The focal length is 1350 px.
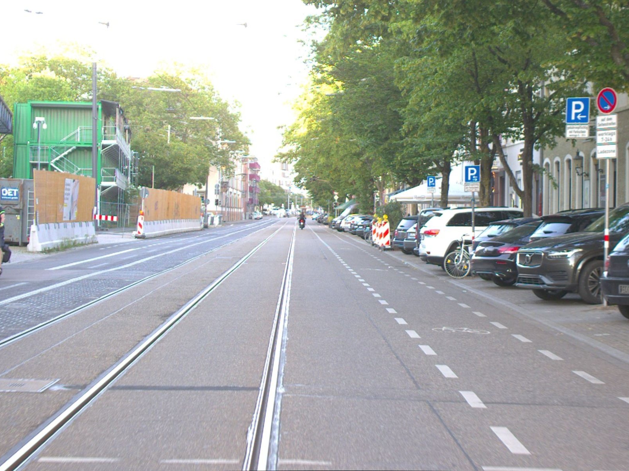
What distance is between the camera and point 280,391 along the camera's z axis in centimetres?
1156

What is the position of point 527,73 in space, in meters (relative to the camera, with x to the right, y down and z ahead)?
(5.00, -3.79, 31.50)

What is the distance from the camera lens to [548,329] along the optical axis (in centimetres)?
1902

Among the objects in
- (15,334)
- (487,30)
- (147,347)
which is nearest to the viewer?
(147,347)

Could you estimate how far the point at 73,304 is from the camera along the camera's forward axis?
21240 millimetres

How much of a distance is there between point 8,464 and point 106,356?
230 inches

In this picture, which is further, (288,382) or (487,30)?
(487,30)

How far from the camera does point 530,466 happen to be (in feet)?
27.6

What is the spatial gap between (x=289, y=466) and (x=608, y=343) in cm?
953

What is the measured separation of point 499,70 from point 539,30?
8917 millimetres

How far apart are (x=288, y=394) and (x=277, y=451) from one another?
113 inches

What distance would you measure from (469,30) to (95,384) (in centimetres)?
1538

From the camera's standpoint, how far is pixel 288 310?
20.5 metres

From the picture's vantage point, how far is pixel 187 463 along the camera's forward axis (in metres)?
8.20

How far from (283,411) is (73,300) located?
1243 cm

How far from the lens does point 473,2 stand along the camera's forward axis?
2236 cm

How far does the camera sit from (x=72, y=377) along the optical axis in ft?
40.0

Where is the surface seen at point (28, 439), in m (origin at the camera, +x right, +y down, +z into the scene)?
(-1.89, 1.34, 8.91)

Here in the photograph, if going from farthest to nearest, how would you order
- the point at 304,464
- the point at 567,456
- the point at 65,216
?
1. the point at 65,216
2. the point at 567,456
3. the point at 304,464

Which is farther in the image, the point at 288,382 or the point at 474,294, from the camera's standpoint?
the point at 474,294

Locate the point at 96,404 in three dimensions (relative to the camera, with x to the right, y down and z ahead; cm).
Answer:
(-173, 133, 1074)

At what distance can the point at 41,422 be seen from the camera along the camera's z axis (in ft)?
31.7

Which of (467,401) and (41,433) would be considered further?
(467,401)
